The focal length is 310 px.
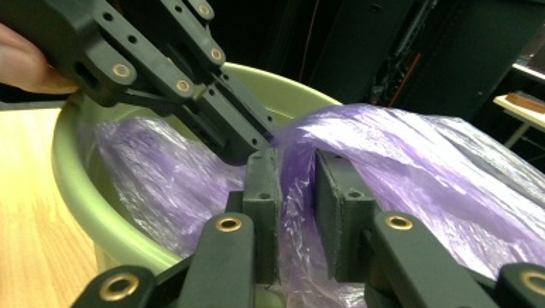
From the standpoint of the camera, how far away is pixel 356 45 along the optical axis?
57.96 inches

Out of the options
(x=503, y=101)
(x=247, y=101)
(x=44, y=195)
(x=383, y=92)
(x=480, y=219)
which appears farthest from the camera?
(x=383, y=92)

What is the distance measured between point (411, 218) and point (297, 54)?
1565 mm

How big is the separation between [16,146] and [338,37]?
1.412 m

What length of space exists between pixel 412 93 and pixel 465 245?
6.292 feet

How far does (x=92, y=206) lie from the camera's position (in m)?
0.093

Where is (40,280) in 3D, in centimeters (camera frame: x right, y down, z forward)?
(-19.9, 10.8, 26.0)

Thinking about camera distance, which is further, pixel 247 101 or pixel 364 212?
pixel 247 101

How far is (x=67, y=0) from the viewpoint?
92 mm

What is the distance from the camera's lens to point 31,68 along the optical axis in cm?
9.8

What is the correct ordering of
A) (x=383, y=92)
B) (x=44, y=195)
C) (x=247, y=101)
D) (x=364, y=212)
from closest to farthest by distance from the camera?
(x=364, y=212)
(x=247, y=101)
(x=44, y=195)
(x=383, y=92)

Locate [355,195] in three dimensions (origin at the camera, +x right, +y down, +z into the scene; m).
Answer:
(0.020, 0.010, 0.075)

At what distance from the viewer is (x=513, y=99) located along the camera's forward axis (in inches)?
50.05

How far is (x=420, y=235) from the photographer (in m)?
0.062

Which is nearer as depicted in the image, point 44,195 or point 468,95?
point 44,195

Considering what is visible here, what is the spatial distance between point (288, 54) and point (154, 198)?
1515mm

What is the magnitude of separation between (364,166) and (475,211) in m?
0.036

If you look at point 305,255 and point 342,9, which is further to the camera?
point 342,9

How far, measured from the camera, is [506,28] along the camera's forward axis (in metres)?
1.381

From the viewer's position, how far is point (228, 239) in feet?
0.205

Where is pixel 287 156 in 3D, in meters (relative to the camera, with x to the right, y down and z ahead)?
(0.005, 0.001, 0.103)

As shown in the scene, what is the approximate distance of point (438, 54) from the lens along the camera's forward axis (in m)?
1.690

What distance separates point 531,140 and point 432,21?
817 millimetres
